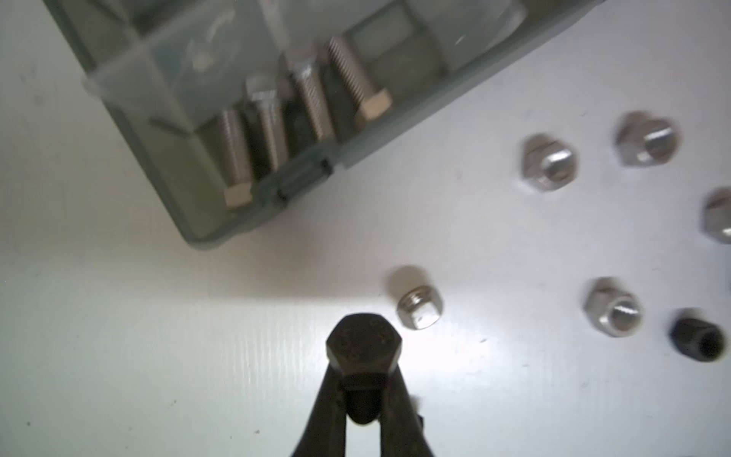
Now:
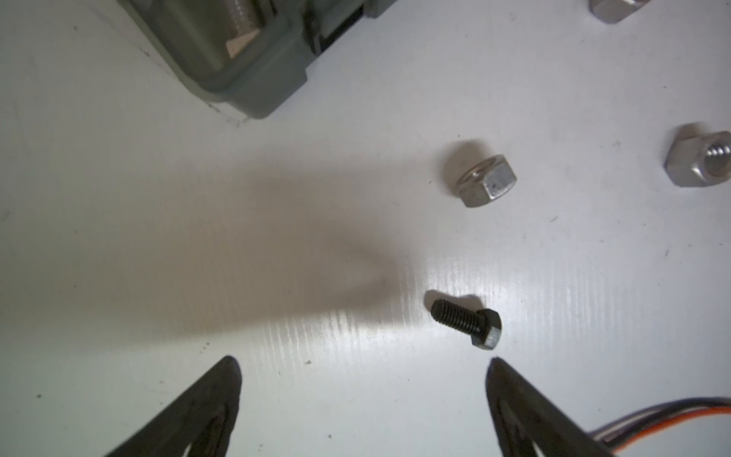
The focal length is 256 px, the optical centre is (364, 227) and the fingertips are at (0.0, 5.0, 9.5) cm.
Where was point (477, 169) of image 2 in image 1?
[418, 292]
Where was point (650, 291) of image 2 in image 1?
[567, 418]
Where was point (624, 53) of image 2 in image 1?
[553, 214]
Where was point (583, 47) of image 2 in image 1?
[518, 205]
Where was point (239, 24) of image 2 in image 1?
[239, 172]
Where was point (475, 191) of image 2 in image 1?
[406, 319]
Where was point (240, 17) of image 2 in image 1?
[240, 167]
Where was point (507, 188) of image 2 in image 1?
[431, 322]
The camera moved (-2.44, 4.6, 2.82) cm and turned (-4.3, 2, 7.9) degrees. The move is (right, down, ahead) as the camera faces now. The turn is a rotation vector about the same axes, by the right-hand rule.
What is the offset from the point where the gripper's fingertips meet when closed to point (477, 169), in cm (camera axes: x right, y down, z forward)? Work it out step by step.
Same point in image 1: (418, 292)
Lens distortion: small
With the camera's turn undone = (418, 292) rotated by (4.3, -2, -7.9) degrees = (415, 264)
Parallax in y = 264 − 169 = 95 px
Pixels from centre = 264 − 227 = 37 px
Depth = (focal length × move down − pixels from centre × move ahead) ÷ parallax = (256 × 4.6 − 37 × 2.82) ÷ 95 = (1177.6 − 104.34) ÷ 95 = 1073.26 ÷ 95 = 11.3 cm
Right of the camera ≈ 5.1 cm
Down from the camera ≈ -2.4 cm
Offset = (right, down, depth) − fingertips = (5.1, -2.4, 11.3) − (0.0, 5.0, 9.5) = (5.1, -7.4, 1.8) cm
Between the fingers? no
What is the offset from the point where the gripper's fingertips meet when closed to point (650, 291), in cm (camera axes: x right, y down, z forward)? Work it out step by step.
Same point in image 1: (567, 418)
Lens distortion: small
With the camera's turn undone = (567, 418) rotated by (4.3, -2, -7.9) degrees = (565, 359)
Parallax in x = 565 − 650 = -85 px
Pixels from centre = 565 − 364 = 201 px
Depth = (focal length × move right − pixels from centre × move ahead) ÷ parallax = (256 × (-2.44) − 201 × 2.82) ÷ (-85) = (-624.64 − 566.82) ÷ (-85) = -1191.46 ÷ (-85) = 14.0 cm
Right of the camera ≈ 15.7 cm
Down from the camera ≈ 3.3 cm
Offset = (right, down, depth) − fingertips = (15.7, 3.3, 14.0) − (0.0, 5.0, 9.5) = (15.7, -1.7, 4.5) cm
Between the fingers? no
